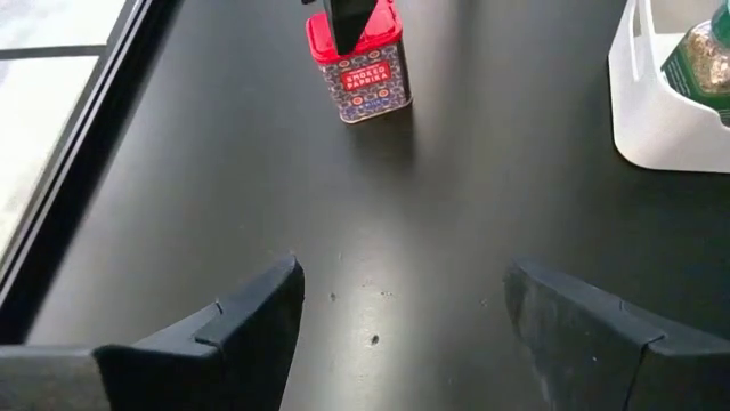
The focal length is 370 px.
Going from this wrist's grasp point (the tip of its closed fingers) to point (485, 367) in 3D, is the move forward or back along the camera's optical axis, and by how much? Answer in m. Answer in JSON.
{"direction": "forward", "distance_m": 0.132}

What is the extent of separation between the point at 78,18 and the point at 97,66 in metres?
2.220

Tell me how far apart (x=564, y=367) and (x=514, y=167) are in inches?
9.11

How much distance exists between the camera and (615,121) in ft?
0.896

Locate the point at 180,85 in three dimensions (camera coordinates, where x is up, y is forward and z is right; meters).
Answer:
(0.135, 0.399, -0.204)

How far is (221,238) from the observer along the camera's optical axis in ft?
1.041

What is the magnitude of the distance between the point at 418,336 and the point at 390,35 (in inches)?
8.22

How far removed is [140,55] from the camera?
43.0 centimetres

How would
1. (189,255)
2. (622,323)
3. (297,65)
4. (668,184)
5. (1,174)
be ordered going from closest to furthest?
(622,323), (668,184), (189,255), (297,65), (1,174)

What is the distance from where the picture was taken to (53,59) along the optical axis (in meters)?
1.893

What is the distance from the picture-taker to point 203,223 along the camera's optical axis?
12.86 inches

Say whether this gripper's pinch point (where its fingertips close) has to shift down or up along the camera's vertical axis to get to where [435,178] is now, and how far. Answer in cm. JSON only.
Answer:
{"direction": "up", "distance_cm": 4.4}

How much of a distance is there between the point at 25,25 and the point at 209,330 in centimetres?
296.6

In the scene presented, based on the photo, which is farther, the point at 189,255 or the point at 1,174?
the point at 1,174

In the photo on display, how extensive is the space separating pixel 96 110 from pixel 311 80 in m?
0.235

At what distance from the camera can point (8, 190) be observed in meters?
1.607

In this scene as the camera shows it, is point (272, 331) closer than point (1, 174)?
Yes

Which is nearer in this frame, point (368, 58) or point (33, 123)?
point (368, 58)

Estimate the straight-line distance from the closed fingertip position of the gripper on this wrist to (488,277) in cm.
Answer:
17.2

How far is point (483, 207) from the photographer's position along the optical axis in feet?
0.922

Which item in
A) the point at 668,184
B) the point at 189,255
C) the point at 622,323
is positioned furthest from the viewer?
the point at 189,255

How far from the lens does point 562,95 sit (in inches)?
11.90

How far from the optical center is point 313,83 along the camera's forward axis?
0.361 meters

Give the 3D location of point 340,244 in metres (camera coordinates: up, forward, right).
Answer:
(-0.028, 0.293, -0.022)

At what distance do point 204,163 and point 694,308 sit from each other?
0.395 metres

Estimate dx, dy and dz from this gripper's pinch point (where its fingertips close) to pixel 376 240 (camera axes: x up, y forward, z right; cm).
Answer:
(-0.5, 17.9, -0.3)

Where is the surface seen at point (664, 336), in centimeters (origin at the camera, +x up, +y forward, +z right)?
(-2.1, 6.1, 4.9)
